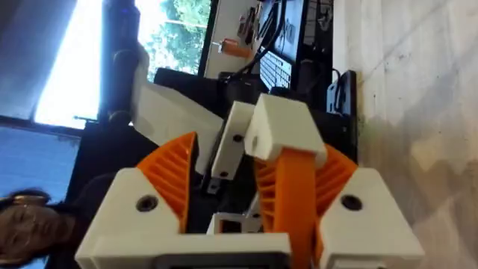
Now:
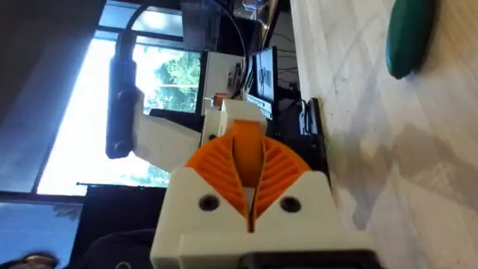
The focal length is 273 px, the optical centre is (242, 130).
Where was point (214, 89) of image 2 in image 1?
[223, 33]
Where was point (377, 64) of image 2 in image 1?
[463, 48]
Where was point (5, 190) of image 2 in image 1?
[2, 115]
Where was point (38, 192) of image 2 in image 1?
[36, 120]
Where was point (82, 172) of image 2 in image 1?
[79, 107]
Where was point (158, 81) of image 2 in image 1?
[163, 16]
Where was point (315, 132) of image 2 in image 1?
[347, 113]
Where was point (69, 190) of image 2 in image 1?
[67, 122]
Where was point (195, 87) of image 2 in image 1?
[202, 27]
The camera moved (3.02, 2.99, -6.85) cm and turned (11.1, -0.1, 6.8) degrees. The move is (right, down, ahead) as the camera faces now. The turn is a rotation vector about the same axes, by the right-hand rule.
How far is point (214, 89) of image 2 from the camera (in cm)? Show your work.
In image 1: (223, 33)
Lens distortion: small
Without the rotation = (223, 33) rotated by (-11.1, 0.1, -6.8) degrees = (217, 92)
Disparity in x = 217 − 214 = 3 px, too small to triangulate
Depth by eye ≈ 239.2 cm
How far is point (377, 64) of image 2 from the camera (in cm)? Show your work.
In image 1: (463, 48)
Lens distortion: small
Without the rotation = (463, 48) rotated by (-11.1, 0.1, -6.8) degrees = (446, 79)
Disparity in x = 446 − 377 = 69 px
Pixels from centre = 446 − 242 = 204 px
Depth = (focal length × move right − pixels from centre × move ahead) ÷ disparity = (273 × 3.02 − 204 × (-6.85)) ÷ 69 = (824.46 − (-1397.4)) ÷ 69 = 2221.86 ÷ 69 = 32.2 cm
